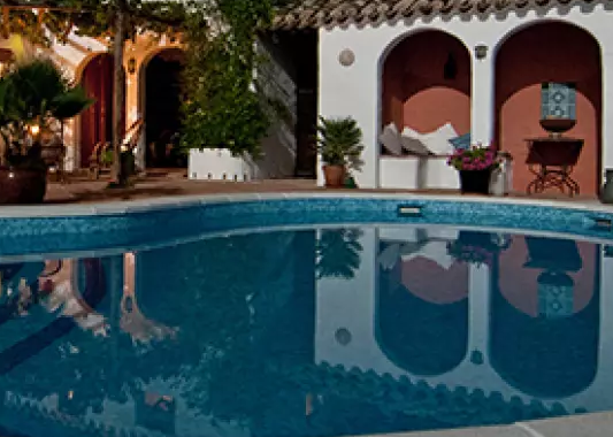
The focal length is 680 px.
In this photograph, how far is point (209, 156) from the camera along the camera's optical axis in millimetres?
13917

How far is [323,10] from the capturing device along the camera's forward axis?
1329 cm

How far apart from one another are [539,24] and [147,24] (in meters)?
7.27

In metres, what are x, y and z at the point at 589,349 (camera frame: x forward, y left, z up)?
(5.03, -1.77, -0.81)

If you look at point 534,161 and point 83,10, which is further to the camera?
point 534,161

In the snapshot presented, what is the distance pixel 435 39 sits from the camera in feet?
45.8

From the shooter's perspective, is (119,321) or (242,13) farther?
(242,13)

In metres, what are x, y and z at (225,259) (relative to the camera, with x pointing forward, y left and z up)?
(7.44, 0.90, -0.43)

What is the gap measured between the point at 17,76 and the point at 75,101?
83 cm

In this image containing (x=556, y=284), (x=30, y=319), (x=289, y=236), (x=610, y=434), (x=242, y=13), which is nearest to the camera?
(x=610, y=434)

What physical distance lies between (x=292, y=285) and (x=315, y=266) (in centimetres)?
94

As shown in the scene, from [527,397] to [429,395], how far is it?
50 centimetres

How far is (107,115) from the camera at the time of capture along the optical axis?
1655 centimetres

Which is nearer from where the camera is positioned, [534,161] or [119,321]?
[119,321]

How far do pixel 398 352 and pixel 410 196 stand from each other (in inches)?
274

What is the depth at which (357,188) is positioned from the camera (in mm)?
12919

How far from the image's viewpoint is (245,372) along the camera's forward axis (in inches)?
164

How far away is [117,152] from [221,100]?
3398 millimetres

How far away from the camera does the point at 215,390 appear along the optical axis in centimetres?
384

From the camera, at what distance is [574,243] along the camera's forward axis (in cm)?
920

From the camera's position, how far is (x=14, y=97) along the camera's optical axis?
326 inches

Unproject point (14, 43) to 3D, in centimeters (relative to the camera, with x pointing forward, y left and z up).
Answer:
(1474, 688, 411)

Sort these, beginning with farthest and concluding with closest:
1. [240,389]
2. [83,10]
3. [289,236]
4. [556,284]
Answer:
1. [83,10]
2. [289,236]
3. [556,284]
4. [240,389]
